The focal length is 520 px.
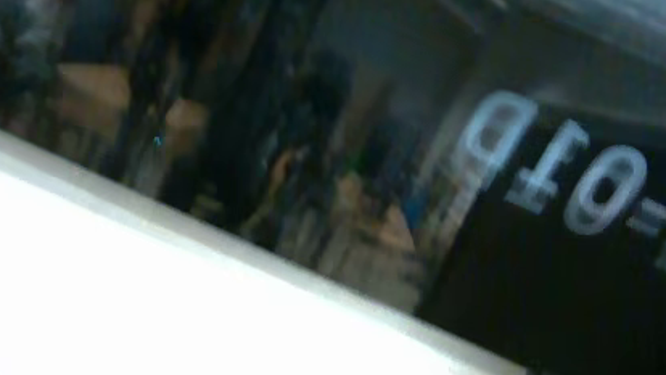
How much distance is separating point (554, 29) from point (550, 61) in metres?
0.036

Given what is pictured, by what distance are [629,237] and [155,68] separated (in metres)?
0.634

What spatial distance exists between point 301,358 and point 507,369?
284 millimetres

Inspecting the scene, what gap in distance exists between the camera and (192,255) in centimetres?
63.7

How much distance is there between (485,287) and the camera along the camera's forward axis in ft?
2.339

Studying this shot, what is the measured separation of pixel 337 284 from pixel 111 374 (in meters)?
0.326

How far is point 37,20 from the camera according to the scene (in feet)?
2.037

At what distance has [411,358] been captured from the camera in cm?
67.1

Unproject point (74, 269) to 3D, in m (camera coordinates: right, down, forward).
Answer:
(-0.329, 0.104, 0.625)

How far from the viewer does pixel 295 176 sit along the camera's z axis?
67.2 cm

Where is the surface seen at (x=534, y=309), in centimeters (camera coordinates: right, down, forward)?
(26.3, 16.3, 72.3)

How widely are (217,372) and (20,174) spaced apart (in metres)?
0.358

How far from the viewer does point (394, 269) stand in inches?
27.67

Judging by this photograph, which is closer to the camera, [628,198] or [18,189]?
[18,189]

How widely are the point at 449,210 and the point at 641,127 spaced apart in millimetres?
241

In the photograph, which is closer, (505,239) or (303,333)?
(303,333)

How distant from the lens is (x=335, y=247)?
69.3cm

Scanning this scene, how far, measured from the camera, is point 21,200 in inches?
23.75

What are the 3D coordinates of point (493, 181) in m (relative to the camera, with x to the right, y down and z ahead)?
(0.196, -0.007, 0.684)

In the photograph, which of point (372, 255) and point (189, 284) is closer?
point (189, 284)

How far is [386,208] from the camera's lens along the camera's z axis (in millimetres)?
686
